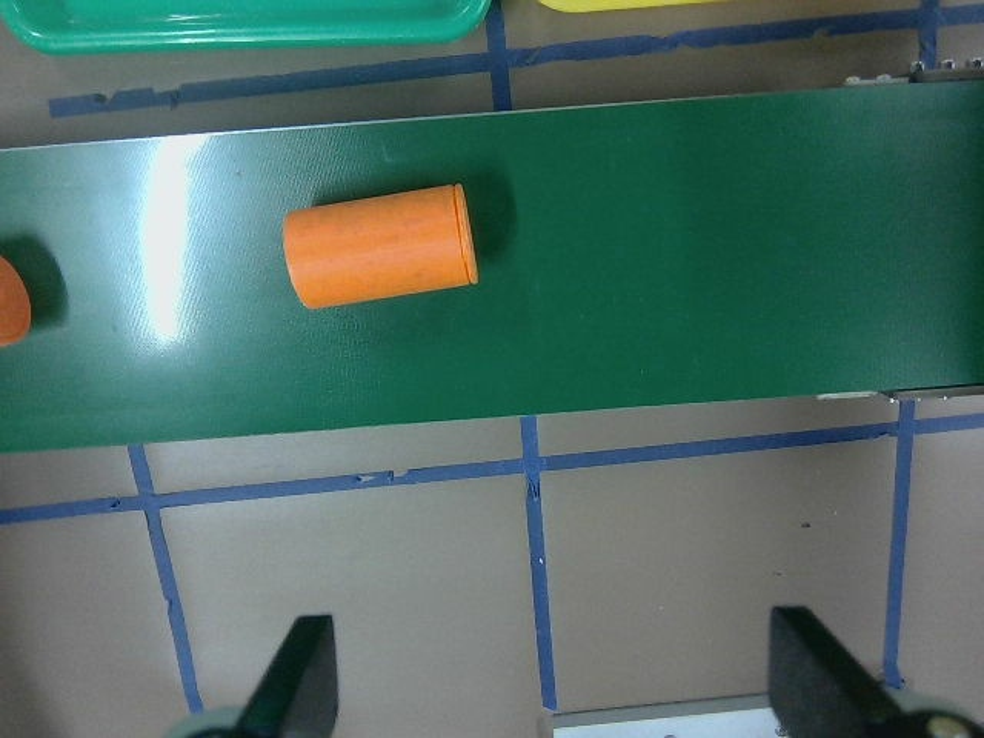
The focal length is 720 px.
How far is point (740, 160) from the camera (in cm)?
33.9
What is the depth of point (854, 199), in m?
0.344
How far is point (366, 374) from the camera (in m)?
0.362
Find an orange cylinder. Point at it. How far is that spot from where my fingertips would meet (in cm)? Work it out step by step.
Where the fingertips would meet: at (547, 626), depth ~ 16.0 cm
Orange cylinder: at (391, 245), depth ~ 31.6 cm
Forward = object depth - fingertip depth = 31.6 - 16.0 = 15.6 cm
Right of the fingertips ~ -5.8 cm
Down from the fingertips ~ -11.2 cm
Total distance = sqrt(forward**2 + right**2 + down**2) = sqrt(15.6**2 + (-5.8)**2 + (-11.2)**2) = 20.1 cm
